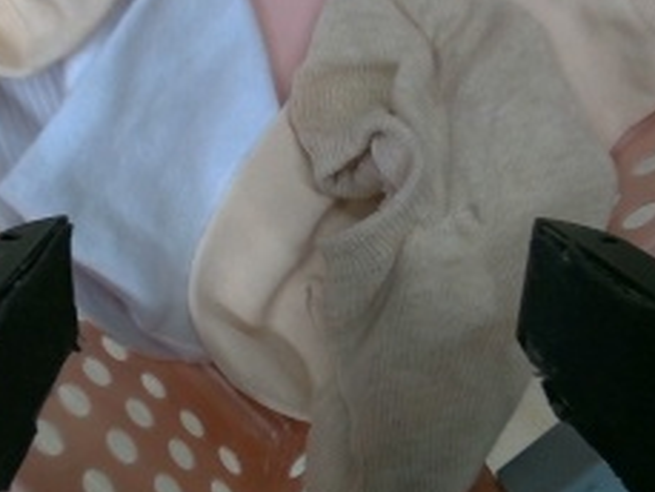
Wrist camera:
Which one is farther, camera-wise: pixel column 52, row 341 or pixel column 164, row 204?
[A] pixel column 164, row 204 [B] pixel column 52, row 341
A
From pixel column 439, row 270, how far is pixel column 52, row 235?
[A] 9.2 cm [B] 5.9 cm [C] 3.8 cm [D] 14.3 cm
A
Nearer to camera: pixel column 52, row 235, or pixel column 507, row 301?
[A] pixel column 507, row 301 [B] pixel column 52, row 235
B
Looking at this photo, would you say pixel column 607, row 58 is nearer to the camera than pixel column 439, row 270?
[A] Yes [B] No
B
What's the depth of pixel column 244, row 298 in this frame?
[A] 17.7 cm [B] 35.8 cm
A
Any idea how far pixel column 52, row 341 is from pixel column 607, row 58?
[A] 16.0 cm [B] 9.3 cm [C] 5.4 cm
A
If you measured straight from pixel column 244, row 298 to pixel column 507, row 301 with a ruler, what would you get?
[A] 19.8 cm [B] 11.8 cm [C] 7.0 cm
C
